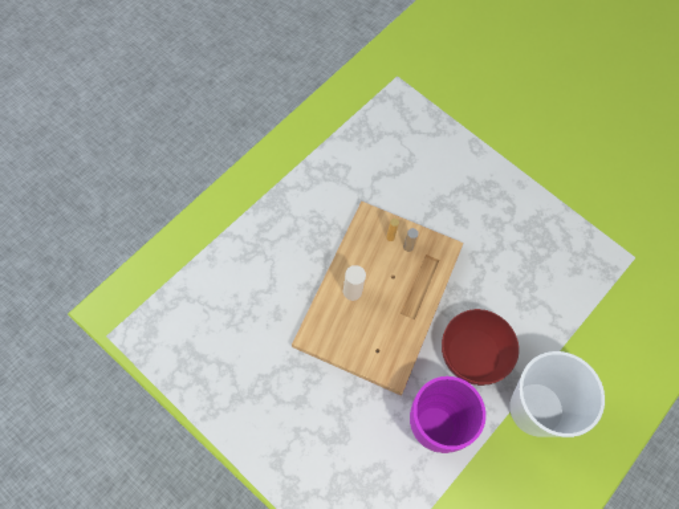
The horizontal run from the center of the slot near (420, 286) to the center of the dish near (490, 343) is 3.6 inches.
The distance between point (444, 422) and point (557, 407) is 4.7 inches.
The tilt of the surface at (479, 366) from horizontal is 0°.
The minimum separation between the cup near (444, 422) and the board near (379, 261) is 0.8 inches.
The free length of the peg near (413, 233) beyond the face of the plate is 1.4 inches.
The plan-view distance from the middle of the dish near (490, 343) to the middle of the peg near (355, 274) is 5.7 inches.
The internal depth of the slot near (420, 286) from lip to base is 0.3 inches.
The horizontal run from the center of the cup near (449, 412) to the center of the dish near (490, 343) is 3.5 inches.
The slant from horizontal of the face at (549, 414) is 0°.
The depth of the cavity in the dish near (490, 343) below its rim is 1.2 inches.
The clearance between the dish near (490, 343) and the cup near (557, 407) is 0.5 inches.
